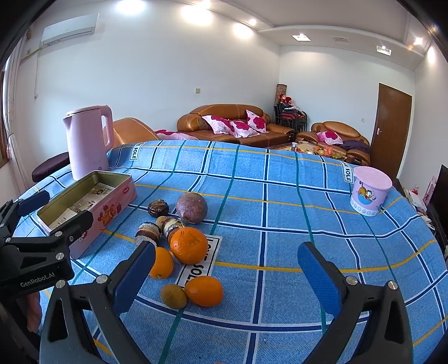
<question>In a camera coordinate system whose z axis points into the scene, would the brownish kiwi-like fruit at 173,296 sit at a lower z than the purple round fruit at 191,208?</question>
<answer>yes</answer>
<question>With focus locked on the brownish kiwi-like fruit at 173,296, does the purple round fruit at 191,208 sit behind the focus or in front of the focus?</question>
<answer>behind the focus</answer>
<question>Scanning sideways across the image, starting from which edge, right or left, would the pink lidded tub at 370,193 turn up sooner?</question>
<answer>right</answer>
